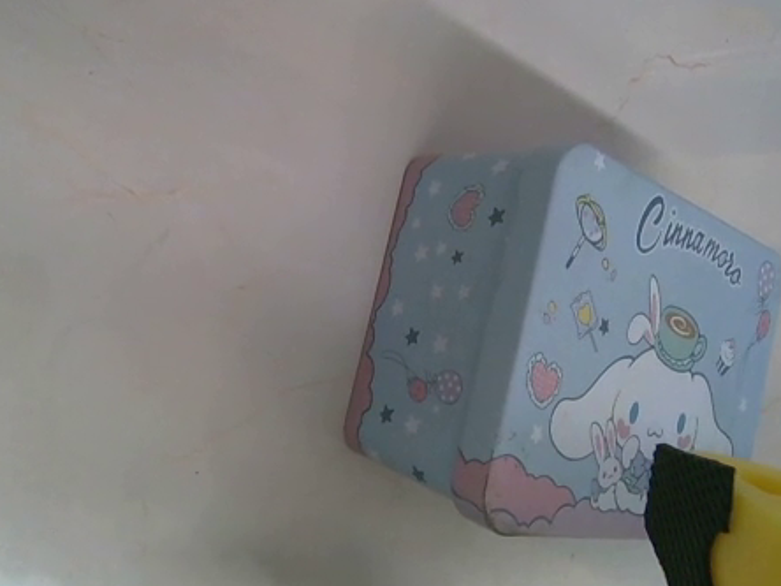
Width of the tin please. Give it in centimetres.
About 12.7cm, judging by the image.

